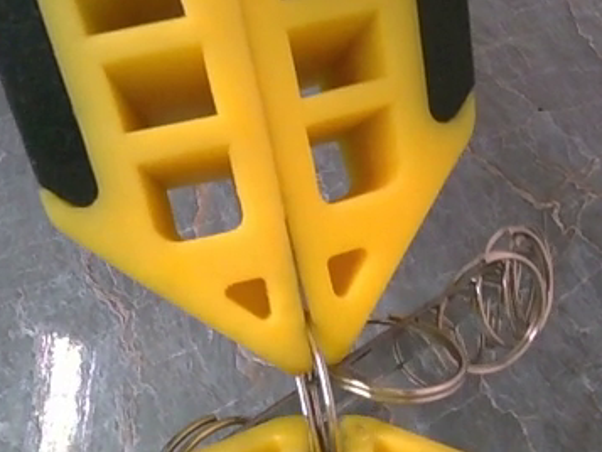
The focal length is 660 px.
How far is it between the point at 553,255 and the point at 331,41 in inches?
6.93

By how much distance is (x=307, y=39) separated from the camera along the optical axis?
78mm

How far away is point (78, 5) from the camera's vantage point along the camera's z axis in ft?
0.228

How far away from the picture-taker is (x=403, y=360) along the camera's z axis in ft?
0.706

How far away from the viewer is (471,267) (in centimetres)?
22.6

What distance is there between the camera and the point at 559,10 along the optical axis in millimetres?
298

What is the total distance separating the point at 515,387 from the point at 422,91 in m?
0.154

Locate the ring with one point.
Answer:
[319, 397]

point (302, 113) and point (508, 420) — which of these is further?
point (508, 420)

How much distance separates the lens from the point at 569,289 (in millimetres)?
223

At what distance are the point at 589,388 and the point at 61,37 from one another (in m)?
0.192

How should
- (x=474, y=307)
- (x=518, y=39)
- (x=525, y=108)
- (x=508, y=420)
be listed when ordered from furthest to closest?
(x=518, y=39) > (x=525, y=108) > (x=474, y=307) > (x=508, y=420)

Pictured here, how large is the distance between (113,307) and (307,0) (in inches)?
7.06

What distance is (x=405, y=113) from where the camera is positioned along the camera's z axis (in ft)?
0.259

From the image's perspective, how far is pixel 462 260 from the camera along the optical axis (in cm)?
23.2

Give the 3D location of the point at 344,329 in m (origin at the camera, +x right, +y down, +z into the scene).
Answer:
(0.006, 0.013, 0.085)

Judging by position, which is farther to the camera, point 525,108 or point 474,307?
point 525,108

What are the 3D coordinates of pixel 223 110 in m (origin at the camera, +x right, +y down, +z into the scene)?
(-0.009, -0.013, 0.074)
